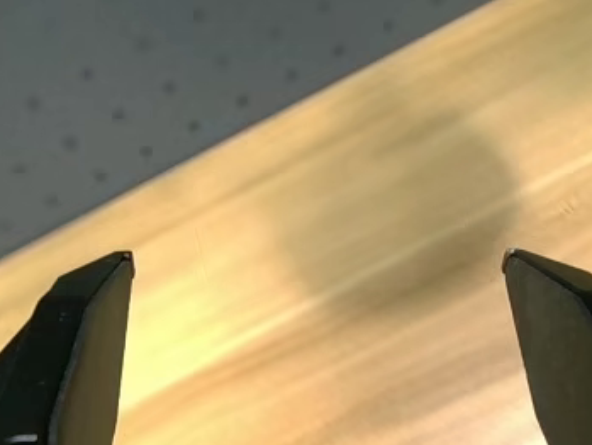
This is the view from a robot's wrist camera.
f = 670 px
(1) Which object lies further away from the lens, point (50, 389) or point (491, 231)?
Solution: point (491, 231)
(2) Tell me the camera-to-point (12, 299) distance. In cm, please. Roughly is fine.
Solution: approximately 27 centimetres
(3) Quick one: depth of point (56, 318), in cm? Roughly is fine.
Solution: approximately 10 centimetres
